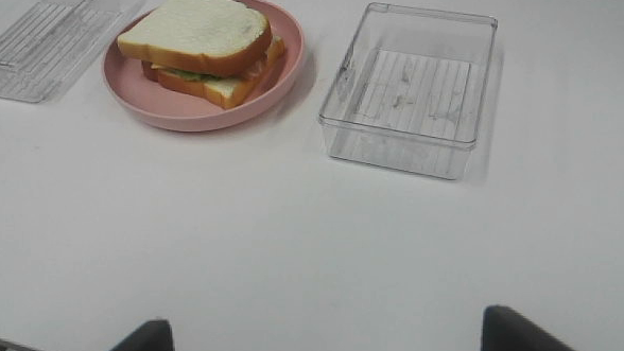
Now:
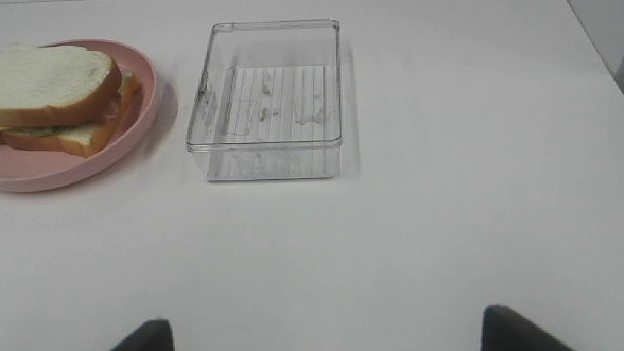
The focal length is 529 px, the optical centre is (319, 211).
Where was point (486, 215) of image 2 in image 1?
[614, 258]
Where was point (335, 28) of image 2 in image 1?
[493, 26]
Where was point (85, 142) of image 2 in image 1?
[227, 95]
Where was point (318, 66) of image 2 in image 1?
[465, 63]
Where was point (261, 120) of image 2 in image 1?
[394, 106]
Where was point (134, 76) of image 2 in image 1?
[282, 41]
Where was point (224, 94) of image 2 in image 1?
[363, 74]
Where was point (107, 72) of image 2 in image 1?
[260, 32]
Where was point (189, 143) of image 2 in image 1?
[321, 116]
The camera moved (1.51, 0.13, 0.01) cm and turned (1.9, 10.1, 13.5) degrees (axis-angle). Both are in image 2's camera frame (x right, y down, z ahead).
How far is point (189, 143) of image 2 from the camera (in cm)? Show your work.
In image 1: (321, 116)
Lens distortion: small
Corrected for the turn = (321, 116) rotated by (-1.9, -10.1, -13.5) degrees = (207, 146)
Parallax in x = 207 − 189 = 18 px
Pixels from centre = 207 − 319 = -112 px
Depth = (focal length × move right − pixels from centre × move ahead) / parallax = (529 × 1.51 − (-112) × 0.01) / 18 = (798.79 − (-1.12)) / 18 = 799.91 / 18 = 44.4 cm
